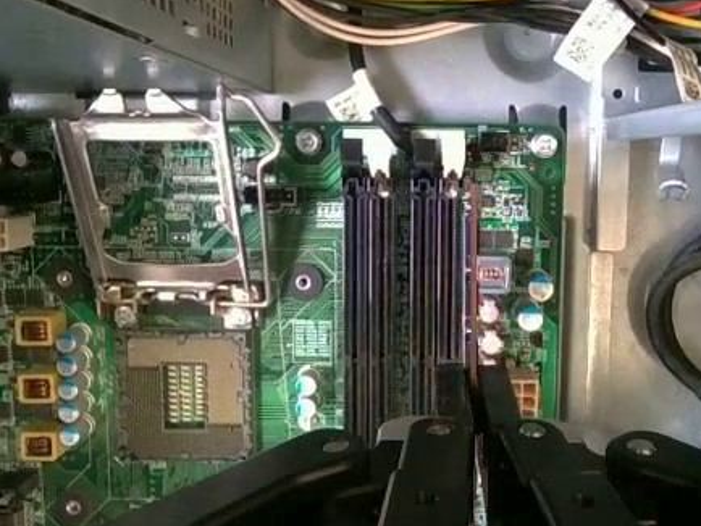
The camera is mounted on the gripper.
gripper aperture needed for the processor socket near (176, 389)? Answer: Around 4.0 cm
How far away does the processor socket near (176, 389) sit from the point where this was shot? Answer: Around 20.0 cm
